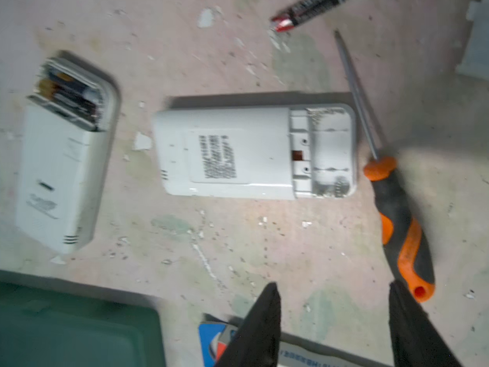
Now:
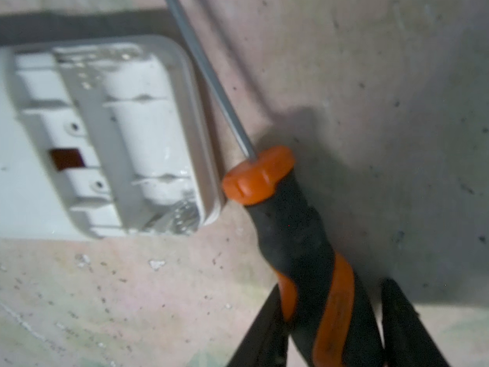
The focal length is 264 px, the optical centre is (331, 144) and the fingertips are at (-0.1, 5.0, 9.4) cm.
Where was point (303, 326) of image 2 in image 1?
[394, 245]
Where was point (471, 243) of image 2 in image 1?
out of view
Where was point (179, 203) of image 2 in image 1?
[335, 183]
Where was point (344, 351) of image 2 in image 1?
[414, 260]
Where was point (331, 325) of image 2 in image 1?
[409, 245]
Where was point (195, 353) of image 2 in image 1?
[313, 291]
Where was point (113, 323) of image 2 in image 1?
[266, 266]
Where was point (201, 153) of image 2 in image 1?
[353, 158]
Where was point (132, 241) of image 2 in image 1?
[296, 208]
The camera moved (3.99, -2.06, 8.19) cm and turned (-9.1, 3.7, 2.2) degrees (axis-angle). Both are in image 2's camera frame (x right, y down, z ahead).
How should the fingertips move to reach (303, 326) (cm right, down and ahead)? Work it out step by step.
Match in image 1: (394, 245)
Lens distortion: small
With the camera's turn undone = (394, 245) rotated by (9.1, -3.7, -2.2) degrees = (377, 196)
Disparity in y = 196 - 326 = -130 px
Pixels from centre = 196 - 144 = 52 px
Depth = (focal length × move down - pixels from centre × move ahead) / disparity = (264 × (-2.06) - 52 × 8.19) / (-130) = (-543.84 - 425.88) / (-130) = -969.72 / (-130) = 7.5 cm
Right of the camera ≈ -0.8 cm
Down from the camera ≈ 4.8 cm
From the fingertips = (right, down, depth) - fingertips = (-0.8, 4.8, 7.5) - (-0.1, 5.0, 9.4) = (-0.7, -0.2, -1.9) cm
Between the fingers? maybe
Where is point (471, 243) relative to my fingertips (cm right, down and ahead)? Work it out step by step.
Match in image 1: out of view, so can't triangulate
Estimated depth ≈ 8.5 cm
Right of the camera ≈ 4.5 cm
Down from the camera ≈ 3.0 cm
From the fingertips = (right, down, depth) - fingertips = (4.5, 3.0, 8.5) - (-0.1, 5.0, 9.4) = (4.6, -2.0, -0.9) cm
Between the fingers? no
